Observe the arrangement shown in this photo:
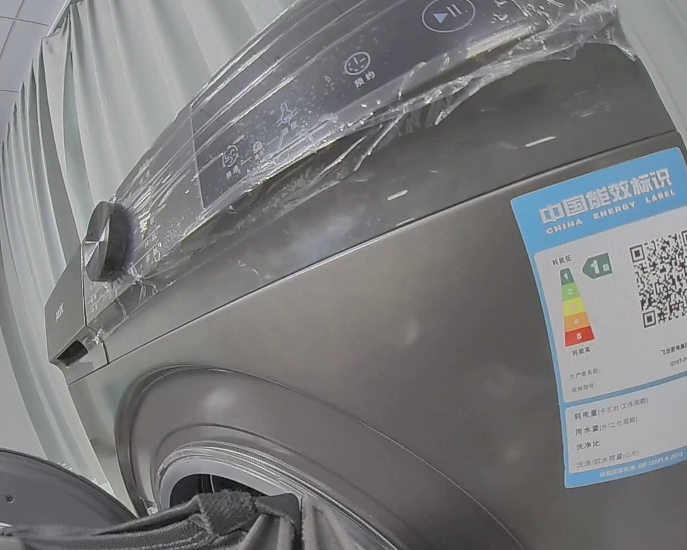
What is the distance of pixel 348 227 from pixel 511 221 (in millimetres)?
58

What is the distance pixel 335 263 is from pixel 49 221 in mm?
1855

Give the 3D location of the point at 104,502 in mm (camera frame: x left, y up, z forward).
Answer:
(276, -260, 236)

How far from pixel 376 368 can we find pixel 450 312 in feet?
0.124

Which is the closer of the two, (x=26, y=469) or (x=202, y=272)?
(x=202, y=272)

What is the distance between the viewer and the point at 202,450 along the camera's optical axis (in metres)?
0.194

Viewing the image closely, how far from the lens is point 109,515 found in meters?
0.228

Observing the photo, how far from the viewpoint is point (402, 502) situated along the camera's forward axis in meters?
0.131

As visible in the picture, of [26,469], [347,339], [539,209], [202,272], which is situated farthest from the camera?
[26,469]

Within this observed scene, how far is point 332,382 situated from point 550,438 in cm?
9.2

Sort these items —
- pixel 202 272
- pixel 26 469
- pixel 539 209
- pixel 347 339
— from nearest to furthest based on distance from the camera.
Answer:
pixel 539 209, pixel 347 339, pixel 202 272, pixel 26 469

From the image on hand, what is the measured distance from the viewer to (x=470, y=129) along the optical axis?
0.332 feet

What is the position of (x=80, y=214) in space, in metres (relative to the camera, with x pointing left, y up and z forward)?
(1.101, 0.311, 1.065)

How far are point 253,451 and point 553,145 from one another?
0.217 meters

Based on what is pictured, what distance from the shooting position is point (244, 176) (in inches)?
5.19

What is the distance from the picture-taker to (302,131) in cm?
11.8

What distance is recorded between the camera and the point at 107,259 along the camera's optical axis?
175 millimetres

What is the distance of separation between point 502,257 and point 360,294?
53mm

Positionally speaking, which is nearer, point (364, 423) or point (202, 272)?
point (364, 423)

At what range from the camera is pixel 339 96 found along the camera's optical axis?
4.37 inches

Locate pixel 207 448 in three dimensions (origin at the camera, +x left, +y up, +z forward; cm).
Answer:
(9.8, -12.6, 19.2)

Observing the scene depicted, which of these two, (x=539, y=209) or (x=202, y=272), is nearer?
(x=539, y=209)

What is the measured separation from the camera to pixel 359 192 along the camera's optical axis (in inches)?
4.68
